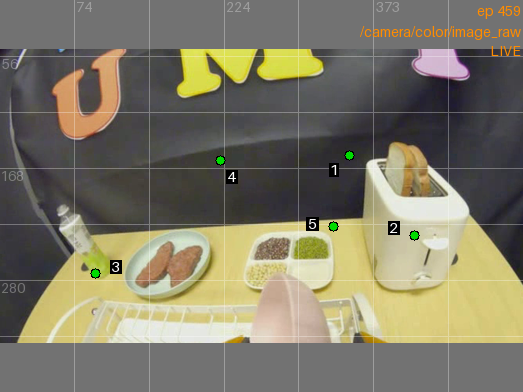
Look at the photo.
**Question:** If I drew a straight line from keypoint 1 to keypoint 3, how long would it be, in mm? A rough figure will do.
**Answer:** 725

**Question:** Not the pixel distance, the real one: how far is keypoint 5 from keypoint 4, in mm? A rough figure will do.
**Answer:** 337

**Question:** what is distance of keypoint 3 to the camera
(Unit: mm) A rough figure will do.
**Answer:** 507

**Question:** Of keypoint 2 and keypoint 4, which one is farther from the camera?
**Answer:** keypoint 4

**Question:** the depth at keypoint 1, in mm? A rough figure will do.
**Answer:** 600

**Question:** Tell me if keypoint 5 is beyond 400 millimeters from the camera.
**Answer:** Yep

